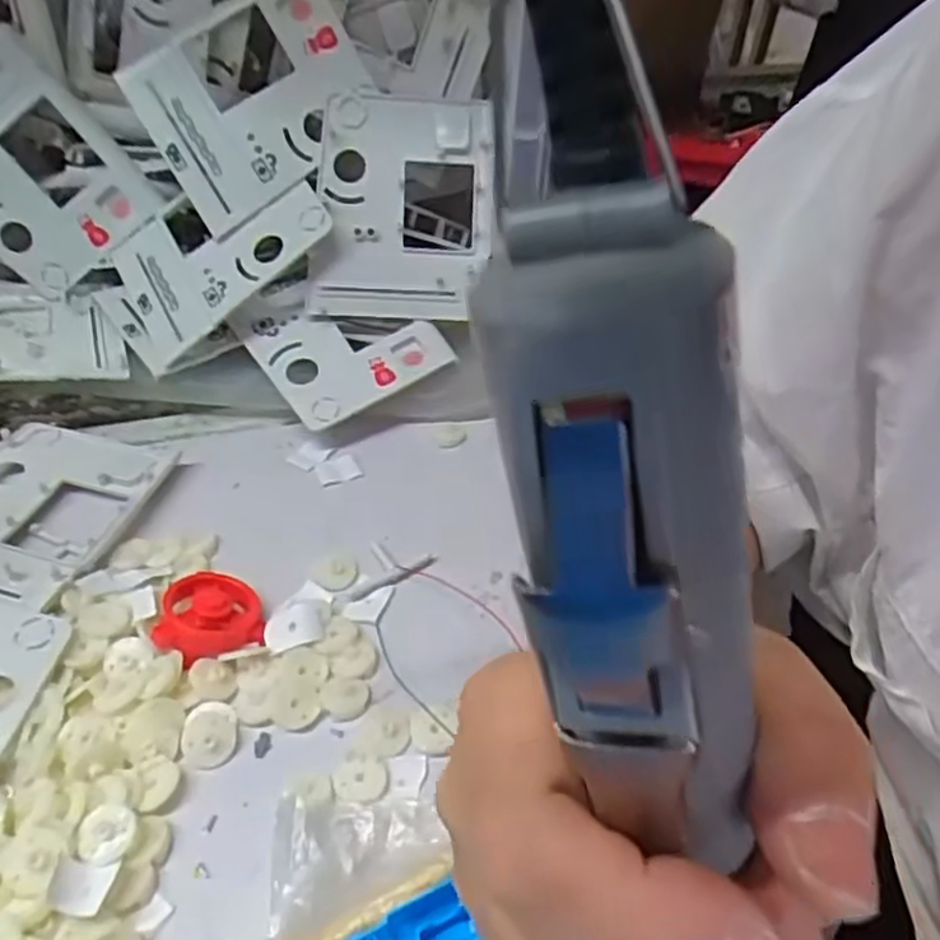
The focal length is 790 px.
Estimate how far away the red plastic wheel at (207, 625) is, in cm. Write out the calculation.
Edge pixels: (153, 626), (265, 626)
Real size: about 5.7 cm
Size in pixels = 265 - 153 = 112 px
Depth = focal length * real size / size in pixels = 790 * 5.7 / 112 = 40.2 cm
